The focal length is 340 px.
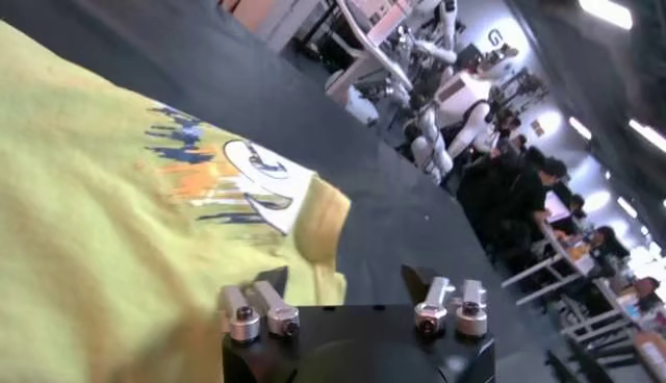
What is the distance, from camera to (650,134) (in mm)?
4959

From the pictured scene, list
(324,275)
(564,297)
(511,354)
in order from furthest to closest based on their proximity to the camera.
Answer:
(564,297), (511,354), (324,275)

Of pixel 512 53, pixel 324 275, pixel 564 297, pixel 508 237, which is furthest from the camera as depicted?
pixel 564 297

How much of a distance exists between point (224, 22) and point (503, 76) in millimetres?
1882

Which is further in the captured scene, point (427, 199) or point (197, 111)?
point (427, 199)

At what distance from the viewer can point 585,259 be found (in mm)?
2978

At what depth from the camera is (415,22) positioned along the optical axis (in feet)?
8.799

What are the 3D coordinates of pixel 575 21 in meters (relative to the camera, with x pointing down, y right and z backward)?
(-2.753, 3.900, -5.445)

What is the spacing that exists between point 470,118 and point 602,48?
5.082m

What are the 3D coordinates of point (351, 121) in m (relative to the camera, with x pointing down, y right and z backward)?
(-0.128, 0.032, -0.612)

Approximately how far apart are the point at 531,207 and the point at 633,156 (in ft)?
12.315

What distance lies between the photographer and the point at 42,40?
23.1 centimetres

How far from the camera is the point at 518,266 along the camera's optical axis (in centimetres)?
346.5

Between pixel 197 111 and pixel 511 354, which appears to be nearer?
pixel 197 111

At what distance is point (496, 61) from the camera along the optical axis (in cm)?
187.6

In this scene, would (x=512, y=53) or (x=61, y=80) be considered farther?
(x=512, y=53)

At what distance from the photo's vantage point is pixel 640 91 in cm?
496.1

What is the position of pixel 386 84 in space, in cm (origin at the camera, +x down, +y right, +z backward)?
(-69.8, 34.3, -221.1)

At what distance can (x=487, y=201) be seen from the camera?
302.4cm

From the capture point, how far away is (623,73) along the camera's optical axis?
5079 mm

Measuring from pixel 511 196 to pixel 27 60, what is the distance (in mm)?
3174

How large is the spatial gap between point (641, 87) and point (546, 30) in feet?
5.677

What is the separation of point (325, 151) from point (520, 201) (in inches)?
113.63
